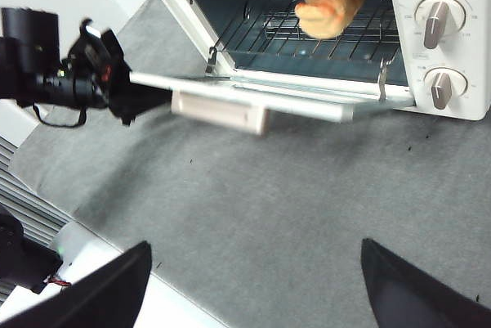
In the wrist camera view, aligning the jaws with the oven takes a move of 145 millimetres to the right and 49 millimetres up.
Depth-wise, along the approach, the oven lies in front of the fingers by 230 millimetres.
